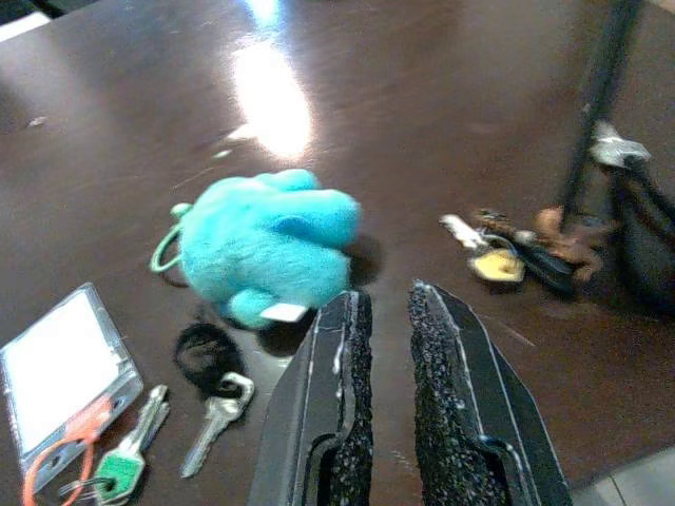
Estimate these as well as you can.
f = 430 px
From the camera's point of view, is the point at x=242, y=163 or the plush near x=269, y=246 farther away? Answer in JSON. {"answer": "point at x=242, y=163"}
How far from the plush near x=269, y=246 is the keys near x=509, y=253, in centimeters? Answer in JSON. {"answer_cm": 11.2}
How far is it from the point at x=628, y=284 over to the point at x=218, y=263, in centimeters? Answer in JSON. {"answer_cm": 18.2}
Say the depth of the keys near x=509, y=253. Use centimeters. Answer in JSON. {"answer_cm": 20.2}
